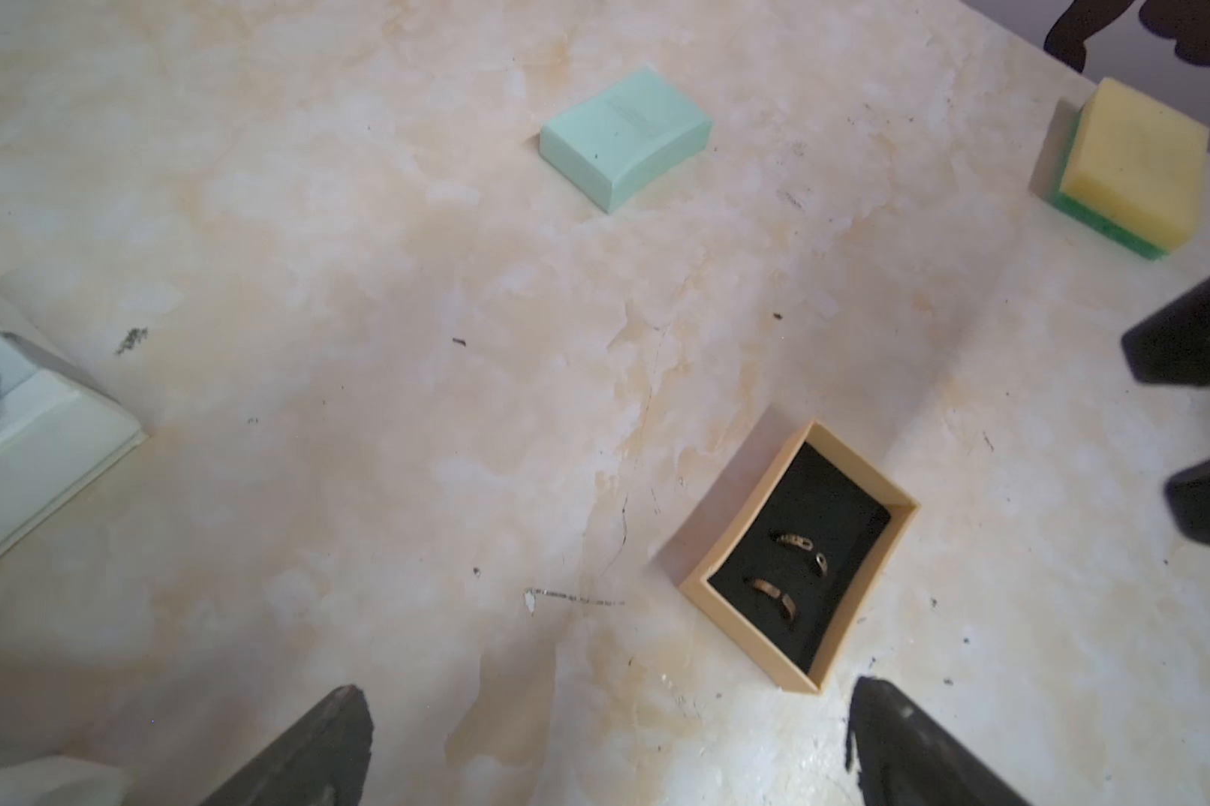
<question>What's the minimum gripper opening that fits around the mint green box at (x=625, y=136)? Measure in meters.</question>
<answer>About 0.050 m</answer>
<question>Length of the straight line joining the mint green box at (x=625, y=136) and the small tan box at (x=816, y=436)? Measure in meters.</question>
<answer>About 0.168 m</answer>
